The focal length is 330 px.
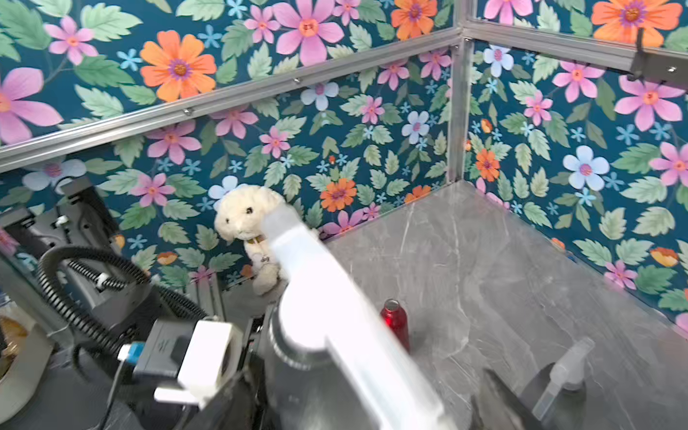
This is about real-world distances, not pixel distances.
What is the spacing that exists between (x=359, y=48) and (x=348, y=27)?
4.7 cm

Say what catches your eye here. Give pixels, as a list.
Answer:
- whitish spray nozzle (355, 363)
- red bottle (394, 321)

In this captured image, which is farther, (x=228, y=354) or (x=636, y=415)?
(x=636, y=415)

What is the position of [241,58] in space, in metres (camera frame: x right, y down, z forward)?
(-0.191, -0.277, 0.617)

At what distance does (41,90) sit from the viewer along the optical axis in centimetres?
52.4

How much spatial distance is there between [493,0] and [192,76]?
633 mm

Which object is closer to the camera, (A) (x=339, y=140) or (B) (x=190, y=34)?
(B) (x=190, y=34)

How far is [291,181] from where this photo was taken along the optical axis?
2.607 feet

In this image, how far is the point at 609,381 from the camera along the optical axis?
0.52 meters

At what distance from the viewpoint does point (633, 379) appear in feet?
1.69

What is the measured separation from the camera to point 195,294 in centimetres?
78.1

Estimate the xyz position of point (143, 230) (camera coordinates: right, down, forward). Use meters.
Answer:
(-0.420, 0.030, 0.706)

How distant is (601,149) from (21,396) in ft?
3.73

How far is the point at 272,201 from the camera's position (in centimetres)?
71.5

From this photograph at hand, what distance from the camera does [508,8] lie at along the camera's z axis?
0.66 metres

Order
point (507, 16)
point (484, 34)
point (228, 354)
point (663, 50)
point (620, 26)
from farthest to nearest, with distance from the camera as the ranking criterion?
point (484, 34) > point (507, 16) > point (620, 26) > point (663, 50) > point (228, 354)

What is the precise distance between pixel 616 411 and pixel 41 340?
1.04 meters

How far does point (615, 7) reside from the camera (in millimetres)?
495
